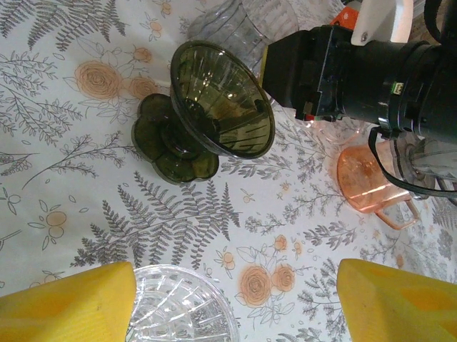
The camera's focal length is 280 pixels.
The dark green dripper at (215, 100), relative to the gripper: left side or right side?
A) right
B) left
B

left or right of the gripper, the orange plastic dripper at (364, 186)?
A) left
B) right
B

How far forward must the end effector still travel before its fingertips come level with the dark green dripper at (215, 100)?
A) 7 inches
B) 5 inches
A

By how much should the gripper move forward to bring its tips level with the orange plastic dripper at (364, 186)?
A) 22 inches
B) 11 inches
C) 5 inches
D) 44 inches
B

